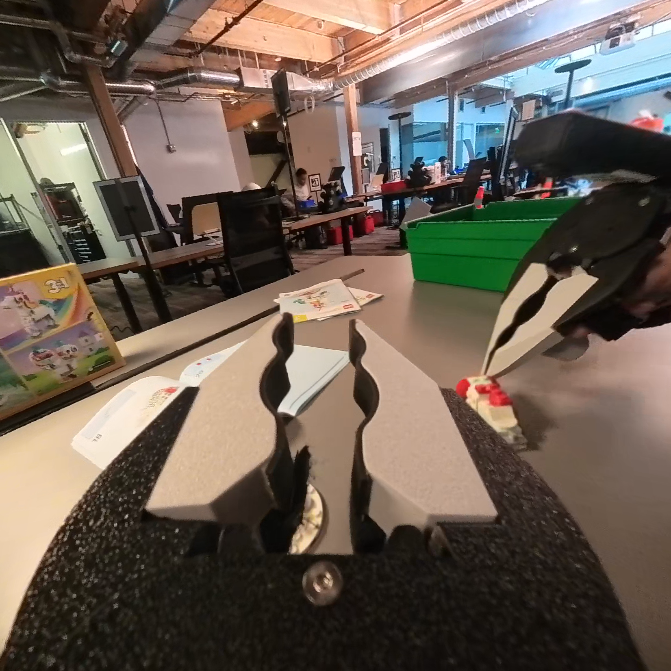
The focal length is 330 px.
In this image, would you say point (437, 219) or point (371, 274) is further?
point (371, 274)

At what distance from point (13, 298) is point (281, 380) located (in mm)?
413

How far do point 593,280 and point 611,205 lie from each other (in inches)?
2.19

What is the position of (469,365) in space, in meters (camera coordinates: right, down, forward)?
(0.131, 0.031, 0.329)

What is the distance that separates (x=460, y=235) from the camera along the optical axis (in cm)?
51.6

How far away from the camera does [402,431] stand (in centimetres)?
8.0

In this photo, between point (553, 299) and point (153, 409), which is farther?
point (153, 409)

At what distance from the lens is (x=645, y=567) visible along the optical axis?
0.15 metres

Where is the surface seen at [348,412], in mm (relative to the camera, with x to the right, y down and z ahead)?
(11, 68, 284)

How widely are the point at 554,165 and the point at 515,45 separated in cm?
678.5

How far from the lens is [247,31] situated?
5180 millimetres

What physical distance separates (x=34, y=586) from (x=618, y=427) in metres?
0.31

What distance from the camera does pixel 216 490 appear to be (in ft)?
0.21

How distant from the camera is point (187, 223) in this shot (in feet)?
8.31

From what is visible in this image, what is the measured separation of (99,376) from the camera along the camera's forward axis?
0.42m

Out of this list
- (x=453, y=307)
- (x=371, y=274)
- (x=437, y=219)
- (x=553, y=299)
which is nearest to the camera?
(x=553, y=299)

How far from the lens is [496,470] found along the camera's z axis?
0.07m

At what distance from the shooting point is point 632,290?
0.724 ft

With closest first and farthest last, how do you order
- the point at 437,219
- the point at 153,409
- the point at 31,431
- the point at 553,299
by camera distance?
the point at 553,299 → the point at 153,409 → the point at 31,431 → the point at 437,219

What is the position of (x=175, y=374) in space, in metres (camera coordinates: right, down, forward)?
(-0.200, 0.050, 0.396)

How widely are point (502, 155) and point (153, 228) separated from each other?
10.982 feet

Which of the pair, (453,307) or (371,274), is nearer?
(453,307)

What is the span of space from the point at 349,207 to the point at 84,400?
155.74 inches
